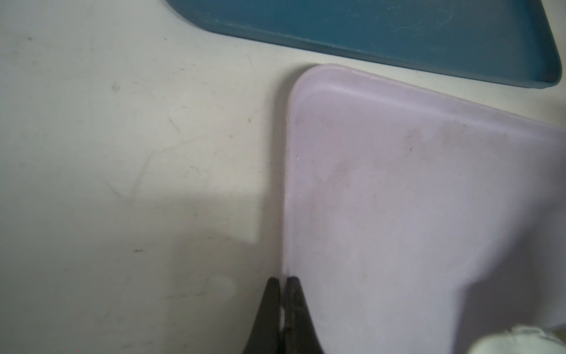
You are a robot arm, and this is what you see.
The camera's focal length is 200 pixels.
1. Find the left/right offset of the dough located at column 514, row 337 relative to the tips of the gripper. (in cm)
right 14.3 cm
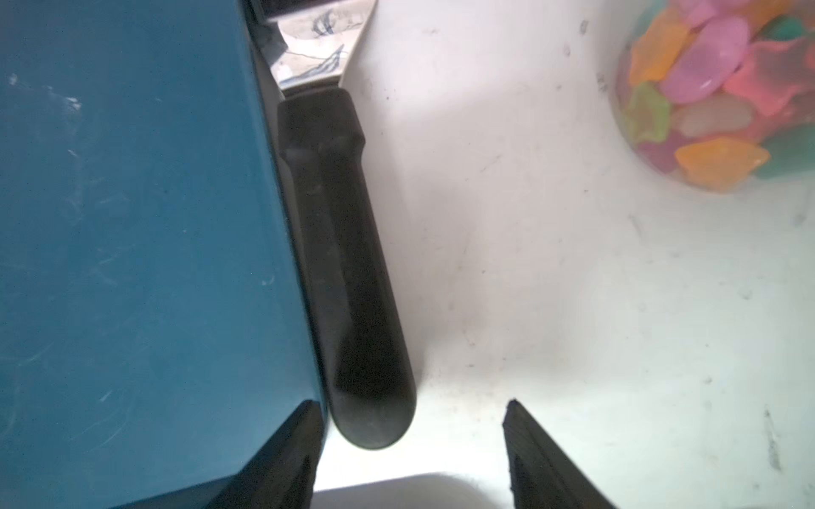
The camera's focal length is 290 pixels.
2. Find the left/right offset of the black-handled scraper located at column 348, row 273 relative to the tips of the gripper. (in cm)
left 2.2 cm
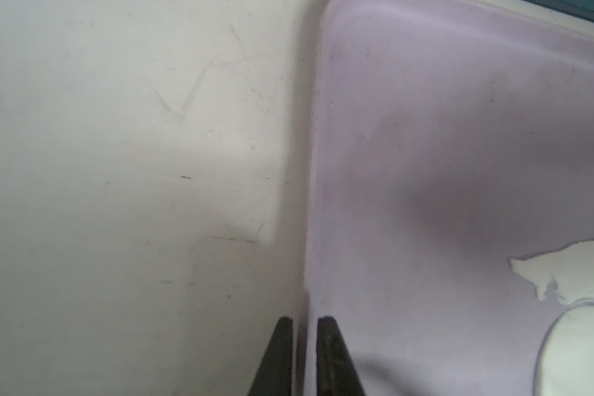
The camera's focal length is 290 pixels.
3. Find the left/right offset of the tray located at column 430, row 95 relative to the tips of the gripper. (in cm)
right 5.7 cm
